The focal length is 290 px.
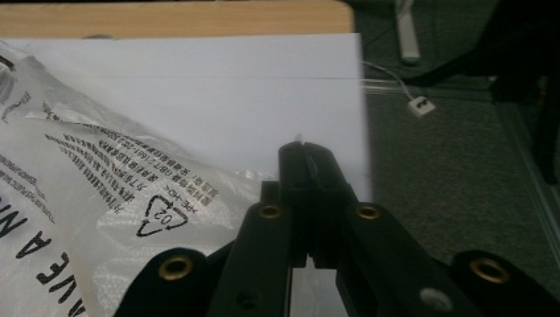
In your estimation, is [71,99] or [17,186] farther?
[71,99]

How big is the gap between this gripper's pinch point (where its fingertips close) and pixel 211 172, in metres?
0.056

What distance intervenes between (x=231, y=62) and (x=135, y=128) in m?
0.084

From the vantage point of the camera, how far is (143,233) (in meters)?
0.126

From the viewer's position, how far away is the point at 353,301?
66 millimetres

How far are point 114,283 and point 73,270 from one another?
0.021m

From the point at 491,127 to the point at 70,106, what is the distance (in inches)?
48.24

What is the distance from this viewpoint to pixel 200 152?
0.173 m

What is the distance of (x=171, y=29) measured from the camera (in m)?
0.262

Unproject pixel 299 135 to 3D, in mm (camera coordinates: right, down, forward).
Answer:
(12, -14, 171)

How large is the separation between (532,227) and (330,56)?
970 millimetres

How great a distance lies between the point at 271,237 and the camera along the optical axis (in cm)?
6.3

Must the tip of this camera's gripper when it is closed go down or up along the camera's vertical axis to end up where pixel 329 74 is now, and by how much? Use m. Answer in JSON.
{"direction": "up", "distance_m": 0.065}

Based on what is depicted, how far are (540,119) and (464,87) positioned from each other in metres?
0.285

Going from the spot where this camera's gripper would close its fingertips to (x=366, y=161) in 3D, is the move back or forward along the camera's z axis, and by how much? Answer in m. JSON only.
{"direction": "forward", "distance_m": 0.045}

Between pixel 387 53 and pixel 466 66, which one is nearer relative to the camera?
pixel 466 66

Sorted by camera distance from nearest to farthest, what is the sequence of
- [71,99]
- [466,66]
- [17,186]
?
[17,186] < [71,99] < [466,66]

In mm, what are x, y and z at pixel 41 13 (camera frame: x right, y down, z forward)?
(-248, -151, 298)

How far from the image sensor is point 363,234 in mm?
63

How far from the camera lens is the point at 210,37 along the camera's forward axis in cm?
23.9

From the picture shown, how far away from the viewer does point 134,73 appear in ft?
0.708

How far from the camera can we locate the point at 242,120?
7.19 inches

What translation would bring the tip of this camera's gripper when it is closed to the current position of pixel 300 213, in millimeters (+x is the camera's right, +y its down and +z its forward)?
(-3, 9, -33)

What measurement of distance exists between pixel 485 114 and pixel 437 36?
1.564 ft

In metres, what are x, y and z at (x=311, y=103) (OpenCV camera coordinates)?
(0.020, -0.035, 0.185)

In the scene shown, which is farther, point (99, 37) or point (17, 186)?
point (99, 37)

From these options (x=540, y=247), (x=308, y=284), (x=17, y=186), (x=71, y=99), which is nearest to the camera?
(x=308, y=284)
